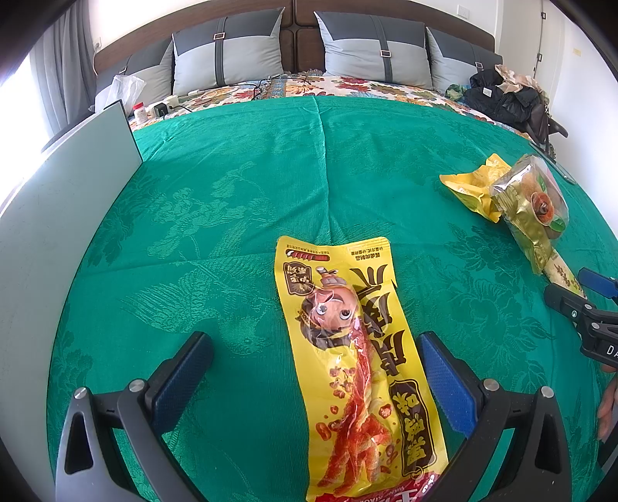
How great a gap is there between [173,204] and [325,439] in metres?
0.21

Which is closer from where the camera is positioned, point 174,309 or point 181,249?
point 174,309

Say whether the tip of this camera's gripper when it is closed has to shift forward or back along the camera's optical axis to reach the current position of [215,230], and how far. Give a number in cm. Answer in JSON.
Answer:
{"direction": "forward", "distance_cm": 2.7}

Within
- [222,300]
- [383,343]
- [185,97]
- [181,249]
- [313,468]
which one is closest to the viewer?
[313,468]

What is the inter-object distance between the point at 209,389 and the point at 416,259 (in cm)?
14.0

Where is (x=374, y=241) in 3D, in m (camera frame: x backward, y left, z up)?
(-0.149, -0.040, 0.015)

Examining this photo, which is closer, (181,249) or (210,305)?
(210,305)

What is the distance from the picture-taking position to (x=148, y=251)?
0.486 ft

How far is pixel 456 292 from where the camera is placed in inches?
4.97

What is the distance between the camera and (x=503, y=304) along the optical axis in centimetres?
11.9

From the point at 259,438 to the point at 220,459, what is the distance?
0.02m

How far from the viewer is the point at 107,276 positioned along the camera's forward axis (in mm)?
135

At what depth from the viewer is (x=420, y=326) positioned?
0.12 m

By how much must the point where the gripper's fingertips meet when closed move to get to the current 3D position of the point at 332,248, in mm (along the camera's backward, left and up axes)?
(-15, -13, 45)

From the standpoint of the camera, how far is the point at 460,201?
0.589ft

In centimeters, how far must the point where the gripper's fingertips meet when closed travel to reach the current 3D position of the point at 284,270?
3.5

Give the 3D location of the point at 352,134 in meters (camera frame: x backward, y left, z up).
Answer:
(-0.249, -0.048, 0.155)

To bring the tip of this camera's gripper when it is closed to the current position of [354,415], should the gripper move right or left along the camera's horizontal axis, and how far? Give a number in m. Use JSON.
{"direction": "right", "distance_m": 0.019}

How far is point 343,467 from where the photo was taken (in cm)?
7.4

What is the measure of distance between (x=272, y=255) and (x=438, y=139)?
0.29m

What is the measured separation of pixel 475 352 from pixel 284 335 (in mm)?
106

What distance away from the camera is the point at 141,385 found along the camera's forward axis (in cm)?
6.1

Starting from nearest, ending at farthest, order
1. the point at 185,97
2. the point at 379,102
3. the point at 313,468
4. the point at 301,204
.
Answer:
the point at 313,468 < the point at 301,204 < the point at 379,102 < the point at 185,97

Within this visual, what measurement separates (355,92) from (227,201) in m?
0.72

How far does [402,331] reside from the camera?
10.9 centimetres

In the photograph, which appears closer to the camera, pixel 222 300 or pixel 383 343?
pixel 383 343

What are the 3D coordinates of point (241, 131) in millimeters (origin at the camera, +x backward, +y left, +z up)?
(-264, 91, 174)
